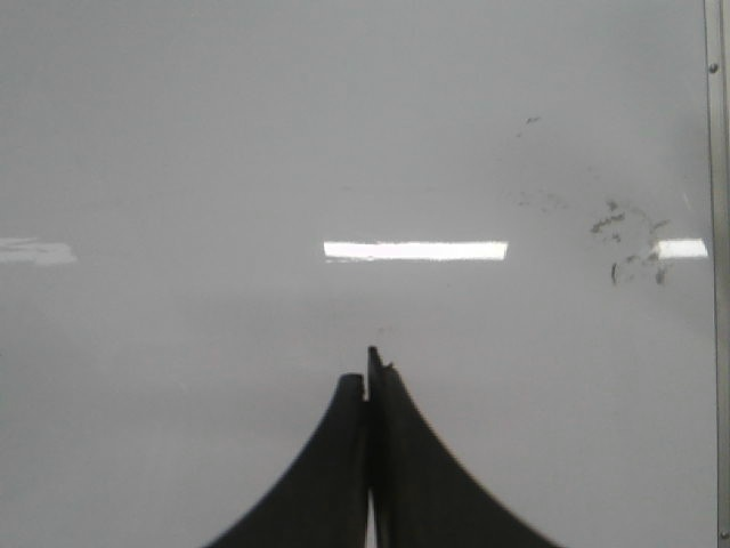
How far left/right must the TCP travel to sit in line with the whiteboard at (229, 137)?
9.6cm left
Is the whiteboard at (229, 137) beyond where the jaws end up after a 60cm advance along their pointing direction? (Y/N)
N
